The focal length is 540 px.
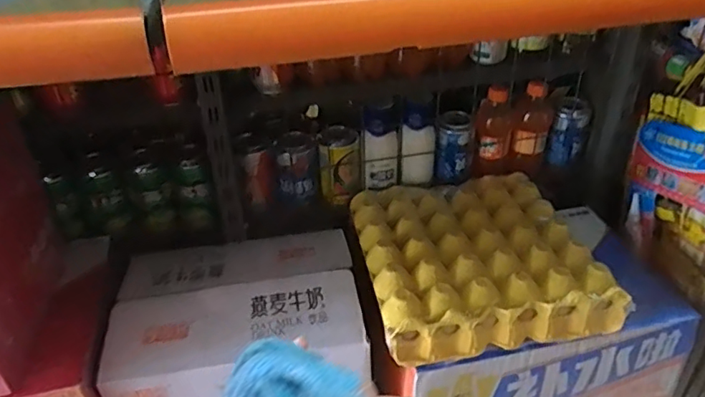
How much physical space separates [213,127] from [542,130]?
1.660 feet

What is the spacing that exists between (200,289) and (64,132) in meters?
0.30

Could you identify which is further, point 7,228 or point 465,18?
point 7,228

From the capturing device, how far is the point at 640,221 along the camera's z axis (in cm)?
82.1

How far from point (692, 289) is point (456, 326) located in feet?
1.24

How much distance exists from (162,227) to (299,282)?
0.25 meters

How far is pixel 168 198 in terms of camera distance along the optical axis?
0.80 meters

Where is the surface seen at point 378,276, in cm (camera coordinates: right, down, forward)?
(3.3, 9.9, 68.8)

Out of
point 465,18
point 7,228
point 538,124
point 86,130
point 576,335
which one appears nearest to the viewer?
point 465,18

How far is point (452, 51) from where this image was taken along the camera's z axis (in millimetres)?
772

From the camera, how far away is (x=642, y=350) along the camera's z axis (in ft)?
2.37

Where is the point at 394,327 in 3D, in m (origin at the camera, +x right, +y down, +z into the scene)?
(0.048, 0.148, 0.623)

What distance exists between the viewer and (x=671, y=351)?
0.73 metres

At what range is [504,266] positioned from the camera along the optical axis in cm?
70.1

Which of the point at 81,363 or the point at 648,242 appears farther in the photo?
the point at 648,242

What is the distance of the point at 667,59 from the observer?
32.23 inches

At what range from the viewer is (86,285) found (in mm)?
718

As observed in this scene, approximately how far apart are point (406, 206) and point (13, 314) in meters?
0.51

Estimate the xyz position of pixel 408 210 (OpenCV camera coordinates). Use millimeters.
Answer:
(82, 17, 800)

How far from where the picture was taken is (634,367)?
735 mm

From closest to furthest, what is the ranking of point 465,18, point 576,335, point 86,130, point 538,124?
point 465,18
point 576,335
point 86,130
point 538,124

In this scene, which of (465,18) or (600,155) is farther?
(600,155)

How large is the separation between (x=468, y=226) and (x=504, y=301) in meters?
0.16
